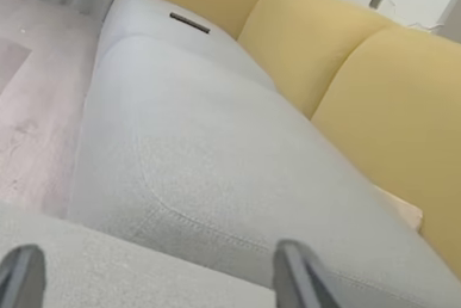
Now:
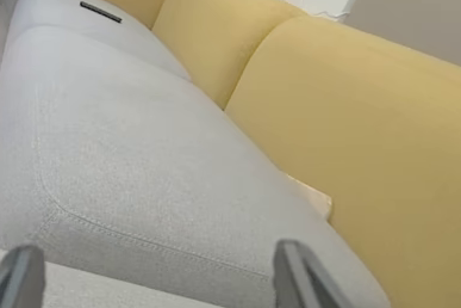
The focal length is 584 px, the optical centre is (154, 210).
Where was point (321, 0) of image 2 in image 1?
[414, 12]
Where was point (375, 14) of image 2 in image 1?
out of view
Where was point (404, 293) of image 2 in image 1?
out of view
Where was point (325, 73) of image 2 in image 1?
[419, 85]
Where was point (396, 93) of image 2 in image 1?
out of view
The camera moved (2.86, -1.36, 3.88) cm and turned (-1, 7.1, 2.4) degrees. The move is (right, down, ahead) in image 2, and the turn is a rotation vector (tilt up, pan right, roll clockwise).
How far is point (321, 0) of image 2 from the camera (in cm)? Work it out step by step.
Same point in image 1: (414, 12)
Lens distortion: small
Corrected for the turn = (414, 12) rotated by (1, -7.1, -2.4) degrees = (324, 1)
Shift in x = 324 - 321 = 3 px, too small to triangulate
Depth by eye ≈ 207.4 cm
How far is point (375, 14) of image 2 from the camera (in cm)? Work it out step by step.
Same point in image 1: out of view, so can't triangulate
Depth by eye ≈ 175.8 cm
